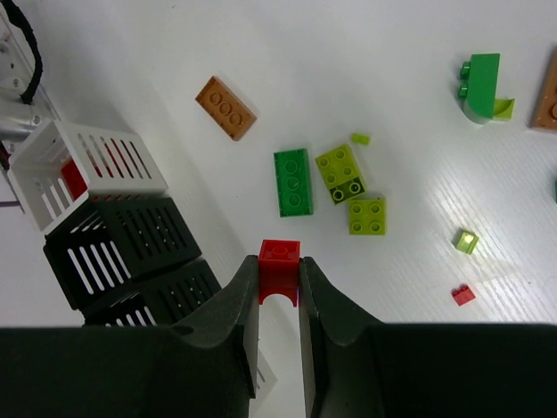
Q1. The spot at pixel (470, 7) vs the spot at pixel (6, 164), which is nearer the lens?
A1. The spot at pixel (470, 7)

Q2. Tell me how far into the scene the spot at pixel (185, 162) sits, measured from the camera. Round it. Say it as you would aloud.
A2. Thirty-nine centimetres

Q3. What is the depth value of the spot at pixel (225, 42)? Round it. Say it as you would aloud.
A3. Thirty-six centimetres

